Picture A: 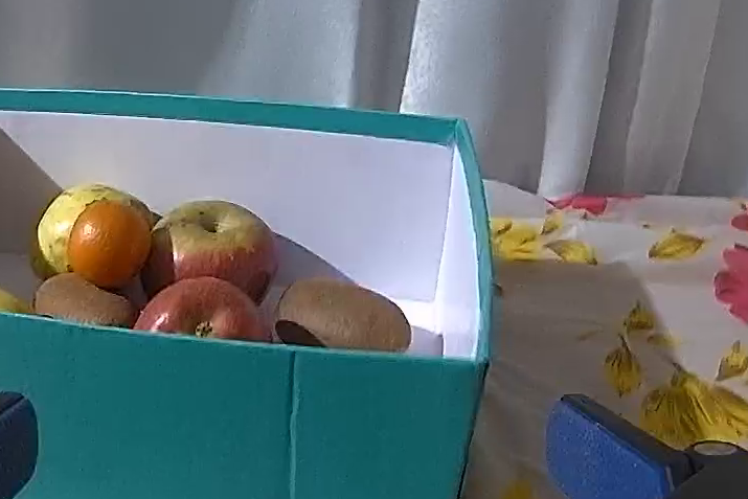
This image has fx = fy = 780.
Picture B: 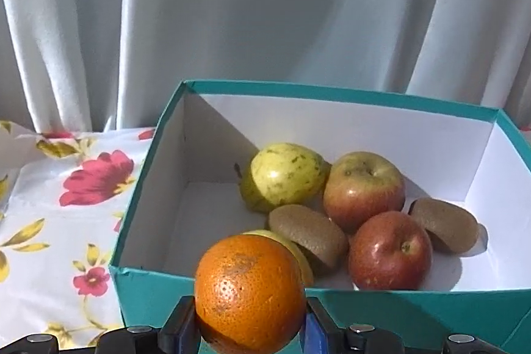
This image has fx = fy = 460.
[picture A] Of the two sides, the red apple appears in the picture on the left.
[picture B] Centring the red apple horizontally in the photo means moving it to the left.
